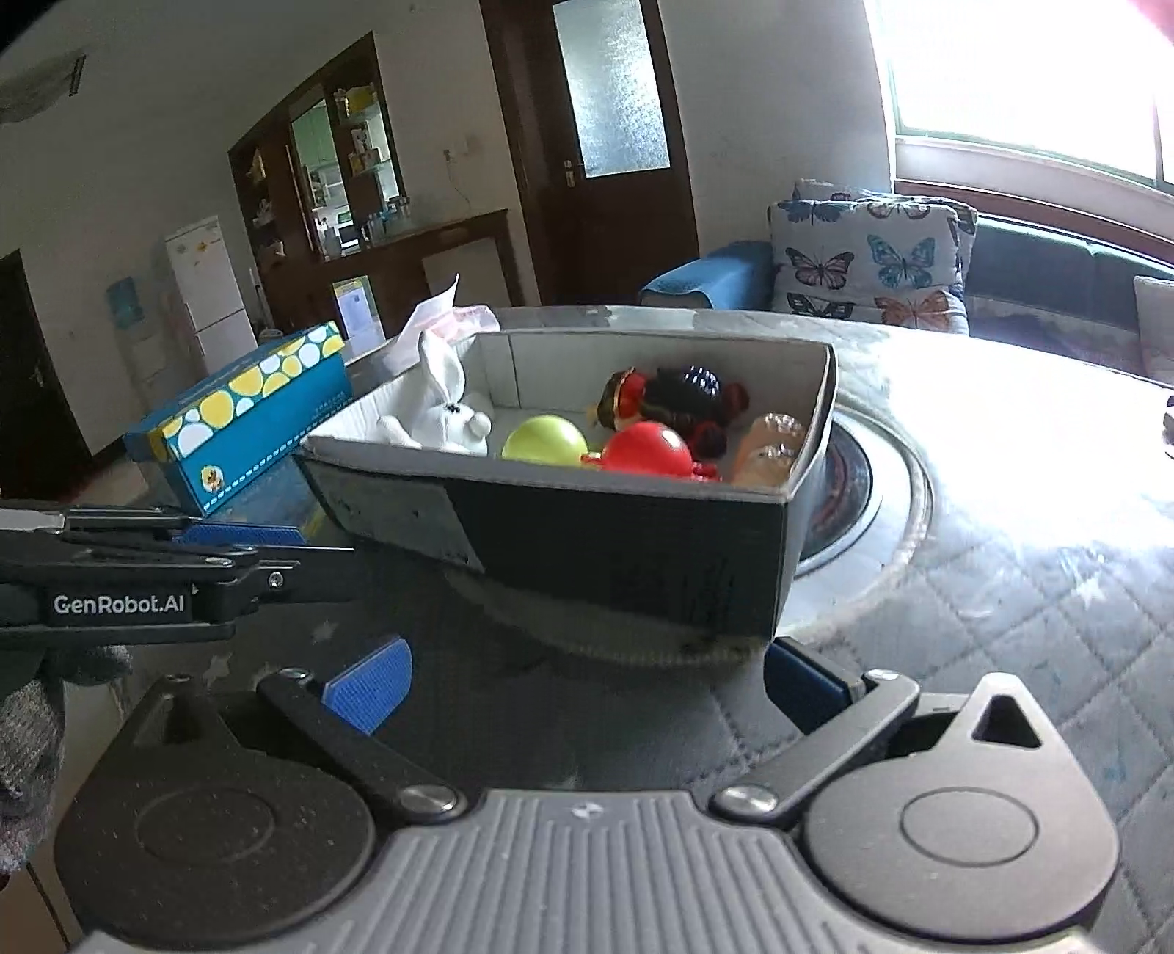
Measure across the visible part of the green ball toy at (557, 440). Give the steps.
True size: about 4.5 cm
Endpoints: (510, 434), (587, 445)
Size in the image = sqrt((587 - 510)^2 + (445 - 434)^2) = 78 px
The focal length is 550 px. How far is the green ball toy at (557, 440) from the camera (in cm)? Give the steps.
Distance = focal length * true size / size in the image = 550 * 4.5 / 78 = 31.7 cm
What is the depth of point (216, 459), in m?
0.406
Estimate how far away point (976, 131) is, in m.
1.515
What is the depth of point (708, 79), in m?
1.521
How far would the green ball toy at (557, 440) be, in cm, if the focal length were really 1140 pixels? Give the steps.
Distance = focal length * true size / size in the image = 1140 * 4.5 / 78 = 65.8 cm
